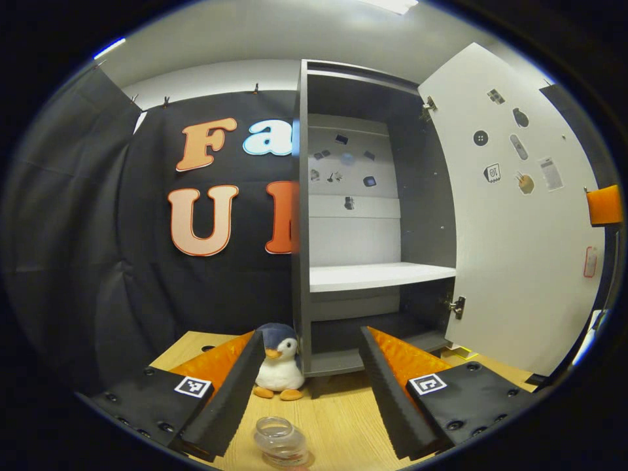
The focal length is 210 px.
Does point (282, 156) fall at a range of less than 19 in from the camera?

No

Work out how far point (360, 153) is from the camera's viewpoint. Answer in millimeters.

691

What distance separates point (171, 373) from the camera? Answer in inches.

2.5

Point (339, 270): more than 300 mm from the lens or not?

Yes

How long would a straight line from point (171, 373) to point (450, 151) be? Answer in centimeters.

61.3

